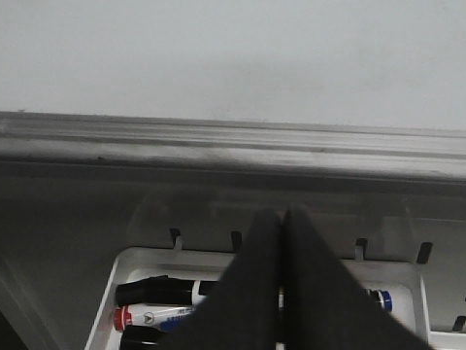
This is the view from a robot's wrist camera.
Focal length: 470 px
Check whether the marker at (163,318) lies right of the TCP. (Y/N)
N
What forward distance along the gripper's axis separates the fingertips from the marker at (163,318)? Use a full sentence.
Along the gripper's pointing direction, the marker at (163,318) lies ahead of the fingertips by 133 millimeters.
